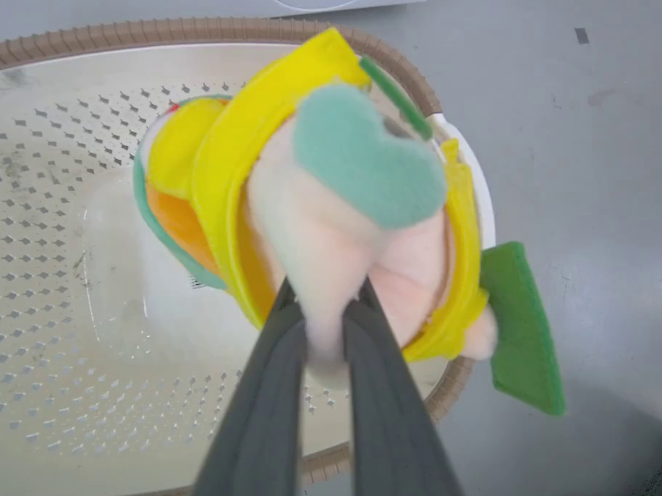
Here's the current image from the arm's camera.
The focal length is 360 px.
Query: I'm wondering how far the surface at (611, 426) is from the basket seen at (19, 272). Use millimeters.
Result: 579 mm
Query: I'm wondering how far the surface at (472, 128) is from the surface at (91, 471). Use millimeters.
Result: 421 mm
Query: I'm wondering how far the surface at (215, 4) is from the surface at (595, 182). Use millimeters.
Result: 439 mm
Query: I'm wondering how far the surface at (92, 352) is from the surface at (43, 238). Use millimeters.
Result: 99 mm
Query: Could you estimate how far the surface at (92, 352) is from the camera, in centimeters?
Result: 28.8 cm
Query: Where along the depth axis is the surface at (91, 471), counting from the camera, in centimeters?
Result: 18.9 cm
